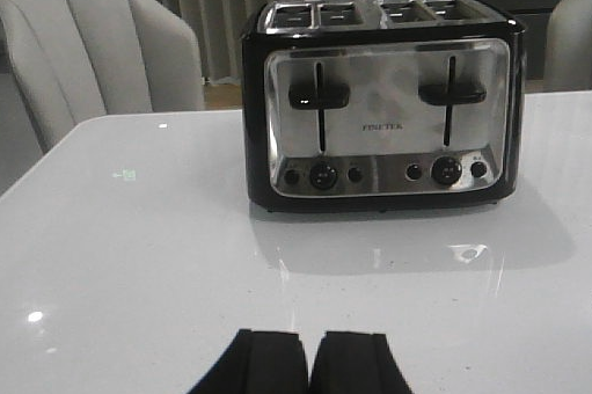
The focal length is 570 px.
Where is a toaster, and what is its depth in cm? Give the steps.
Location: (382, 99)
Opposite edges: (243, 107), (522, 97)
Size in the image = √((522 − 243)² + (107 − 97)²) = 279 px
True size ≈ 24.7 cm
Depth = focal length × true size / size in the image = 570 × 24.7 / 279 = 50.5 cm
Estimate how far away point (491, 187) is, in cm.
53.3
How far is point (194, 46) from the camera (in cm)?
148.8
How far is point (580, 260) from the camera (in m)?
0.475
